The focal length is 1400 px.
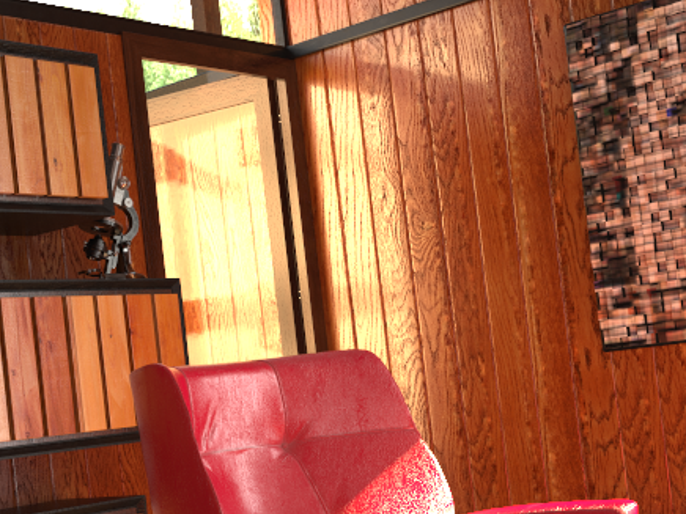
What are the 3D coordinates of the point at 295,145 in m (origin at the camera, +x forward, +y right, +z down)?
(4.36, -0.15, -0.34)

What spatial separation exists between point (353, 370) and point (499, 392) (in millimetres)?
1521

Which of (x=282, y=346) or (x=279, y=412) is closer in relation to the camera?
(x=279, y=412)

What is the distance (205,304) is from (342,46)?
923mm

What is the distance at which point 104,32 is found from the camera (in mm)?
3795

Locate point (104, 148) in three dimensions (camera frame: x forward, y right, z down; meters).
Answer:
(3.30, -0.57, -0.26)

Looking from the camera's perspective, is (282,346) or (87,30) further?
(282,346)

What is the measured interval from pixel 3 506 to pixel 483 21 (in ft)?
6.21

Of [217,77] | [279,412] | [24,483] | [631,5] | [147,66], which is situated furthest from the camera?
[147,66]

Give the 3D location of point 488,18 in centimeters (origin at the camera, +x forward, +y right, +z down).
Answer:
(400, 40, -66)

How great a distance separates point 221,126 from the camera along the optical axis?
4.49m

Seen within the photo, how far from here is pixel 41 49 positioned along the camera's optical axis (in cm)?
319

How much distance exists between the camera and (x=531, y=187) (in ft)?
12.9

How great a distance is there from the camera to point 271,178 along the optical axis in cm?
439

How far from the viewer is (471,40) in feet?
13.3

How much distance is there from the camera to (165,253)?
458 centimetres

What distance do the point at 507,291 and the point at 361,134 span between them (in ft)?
2.27

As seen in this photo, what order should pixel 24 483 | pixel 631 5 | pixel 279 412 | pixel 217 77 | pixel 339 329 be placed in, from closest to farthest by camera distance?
pixel 279 412 < pixel 24 483 < pixel 631 5 < pixel 339 329 < pixel 217 77

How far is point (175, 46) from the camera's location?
399 cm

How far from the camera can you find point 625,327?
3663mm

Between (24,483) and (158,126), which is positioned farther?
(158,126)

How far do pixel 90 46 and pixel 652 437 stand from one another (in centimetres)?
180

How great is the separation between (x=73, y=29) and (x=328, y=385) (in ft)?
5.28
